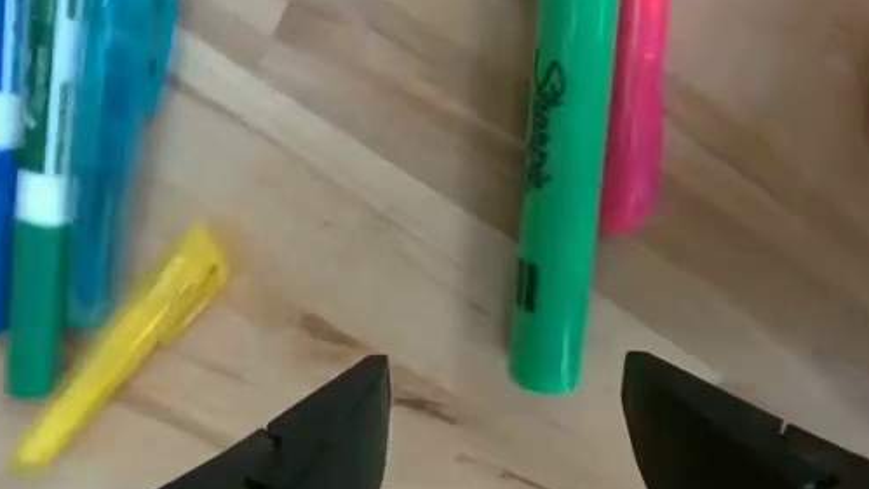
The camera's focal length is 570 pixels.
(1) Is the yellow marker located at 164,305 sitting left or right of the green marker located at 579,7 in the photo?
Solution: left
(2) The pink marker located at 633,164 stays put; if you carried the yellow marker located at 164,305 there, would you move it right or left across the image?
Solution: right
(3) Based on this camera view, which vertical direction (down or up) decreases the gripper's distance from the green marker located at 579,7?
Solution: up
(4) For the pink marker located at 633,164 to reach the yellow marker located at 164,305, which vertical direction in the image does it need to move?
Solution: down
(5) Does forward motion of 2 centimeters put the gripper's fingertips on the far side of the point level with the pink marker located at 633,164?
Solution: No
